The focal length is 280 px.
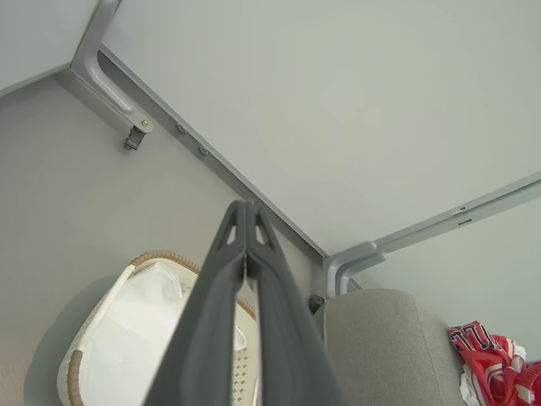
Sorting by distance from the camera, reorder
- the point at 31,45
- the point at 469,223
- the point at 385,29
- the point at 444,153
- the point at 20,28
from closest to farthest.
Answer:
the point at 20,28
the point at 31,45
the point at 385,29
the point at 444,153
the point at 469,223

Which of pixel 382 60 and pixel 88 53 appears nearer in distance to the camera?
pixel 88 53

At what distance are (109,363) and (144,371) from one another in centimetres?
6.4

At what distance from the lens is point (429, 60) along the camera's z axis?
573mm

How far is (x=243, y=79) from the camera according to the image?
2.059 feet

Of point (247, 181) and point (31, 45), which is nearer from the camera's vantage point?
point (31, 45)

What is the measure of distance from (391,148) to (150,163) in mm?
600

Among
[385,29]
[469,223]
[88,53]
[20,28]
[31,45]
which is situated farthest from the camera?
[469,223]

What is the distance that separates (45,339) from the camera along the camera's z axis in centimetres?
36.1

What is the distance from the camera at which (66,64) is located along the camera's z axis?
490 mm

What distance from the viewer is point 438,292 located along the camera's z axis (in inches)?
41.15

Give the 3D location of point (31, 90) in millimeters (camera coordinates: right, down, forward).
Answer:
(-494, -234, 496)

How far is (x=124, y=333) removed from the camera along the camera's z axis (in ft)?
1.315

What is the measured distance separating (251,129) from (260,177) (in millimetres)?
154

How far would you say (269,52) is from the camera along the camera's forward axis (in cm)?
58.6

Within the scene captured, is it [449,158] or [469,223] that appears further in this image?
[469,223]

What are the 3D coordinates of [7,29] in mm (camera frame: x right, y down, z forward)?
(-339, -225, 295)

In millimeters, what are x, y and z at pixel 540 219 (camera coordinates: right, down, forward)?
(731, 45, 798)

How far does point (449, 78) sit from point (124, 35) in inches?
28.23

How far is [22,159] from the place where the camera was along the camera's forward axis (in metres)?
0.434

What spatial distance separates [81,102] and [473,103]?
0.872 metres

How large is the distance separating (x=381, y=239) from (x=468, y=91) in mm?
472

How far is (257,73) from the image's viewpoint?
0.615m
